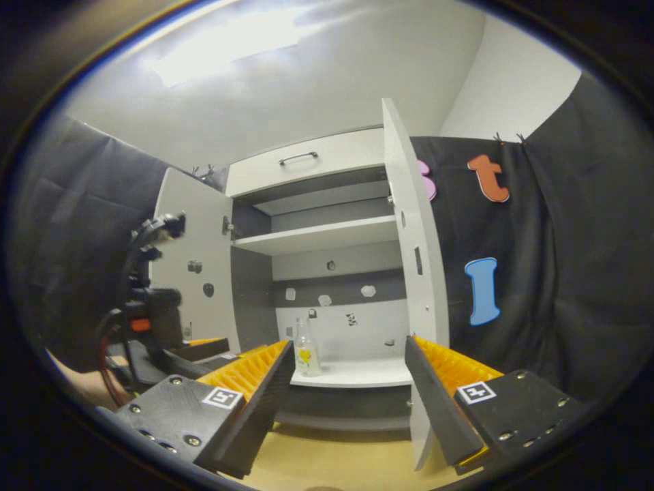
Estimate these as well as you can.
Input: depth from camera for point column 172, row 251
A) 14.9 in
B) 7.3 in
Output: A
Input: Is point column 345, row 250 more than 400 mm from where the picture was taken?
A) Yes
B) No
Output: A
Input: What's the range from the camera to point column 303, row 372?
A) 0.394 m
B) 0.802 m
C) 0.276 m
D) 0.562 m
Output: D
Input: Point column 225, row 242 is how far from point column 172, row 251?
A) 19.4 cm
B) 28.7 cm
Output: A
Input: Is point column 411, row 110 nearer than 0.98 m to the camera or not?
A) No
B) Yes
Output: A
